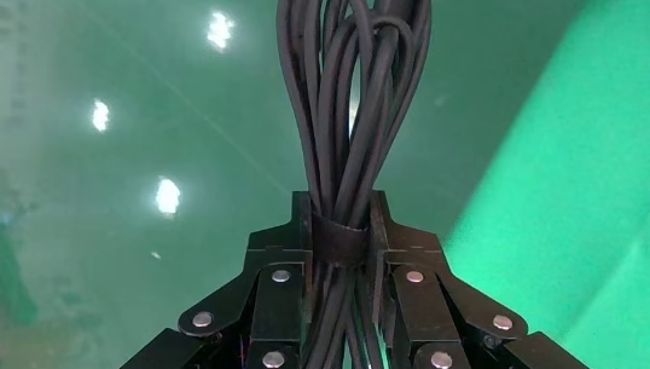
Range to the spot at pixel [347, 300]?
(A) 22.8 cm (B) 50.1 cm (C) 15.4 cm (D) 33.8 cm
(C) 15.4 cm
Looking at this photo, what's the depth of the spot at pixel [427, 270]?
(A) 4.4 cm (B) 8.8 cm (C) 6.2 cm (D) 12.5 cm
(D) 12.5 cm
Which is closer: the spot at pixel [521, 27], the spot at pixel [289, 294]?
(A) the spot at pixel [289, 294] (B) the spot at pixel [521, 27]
(A) the spot at pixel [289, 294]
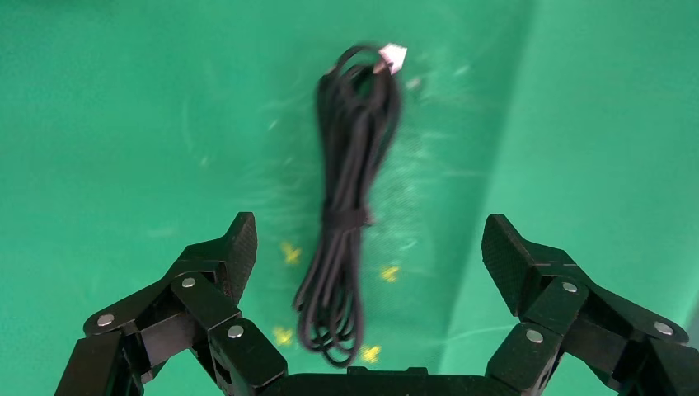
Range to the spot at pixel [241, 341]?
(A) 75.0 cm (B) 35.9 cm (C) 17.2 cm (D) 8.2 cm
(D) 8.2 cm
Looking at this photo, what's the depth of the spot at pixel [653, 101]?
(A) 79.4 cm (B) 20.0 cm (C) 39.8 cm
(B) 20.0 cm
